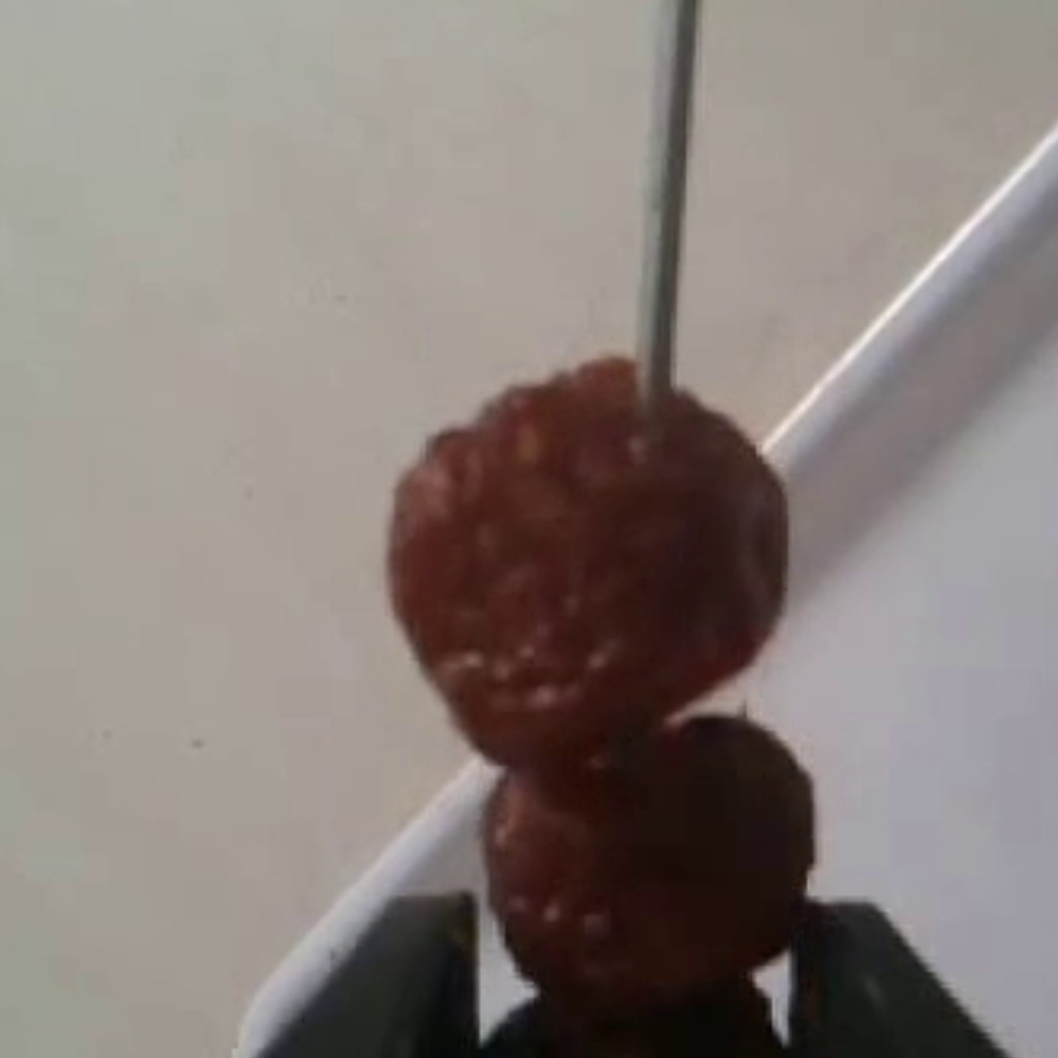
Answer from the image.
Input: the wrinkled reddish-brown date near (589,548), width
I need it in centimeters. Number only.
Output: 2.7
